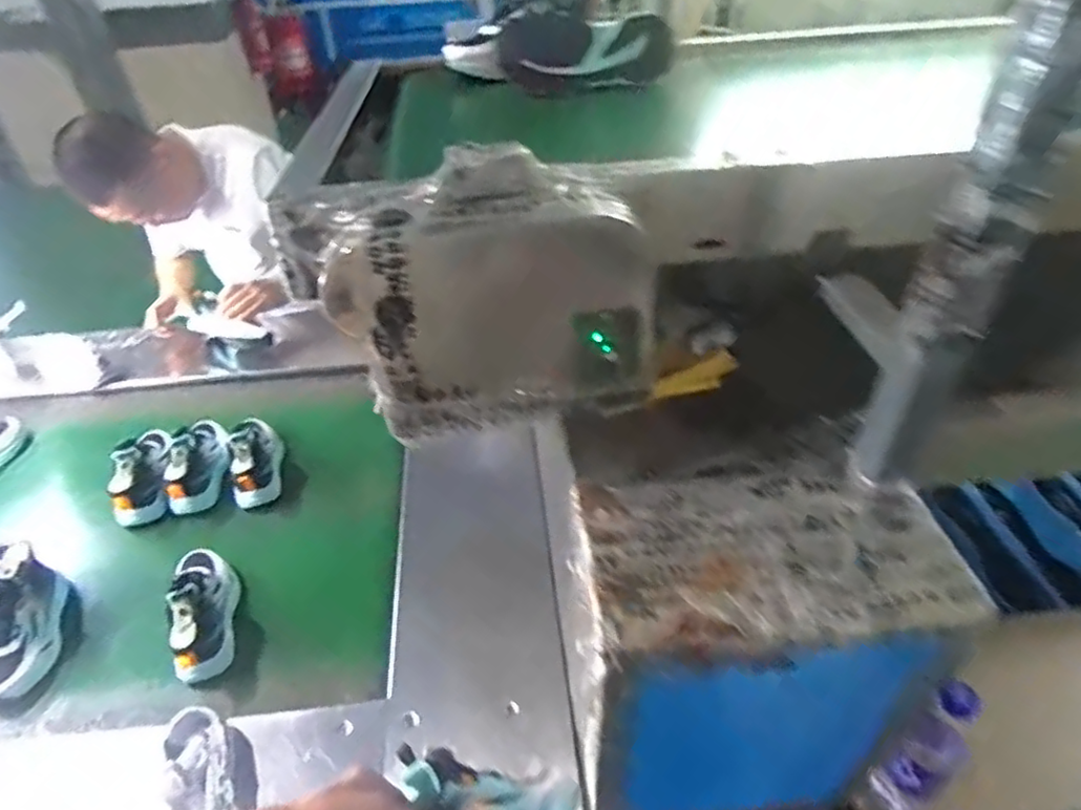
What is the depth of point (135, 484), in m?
1.141
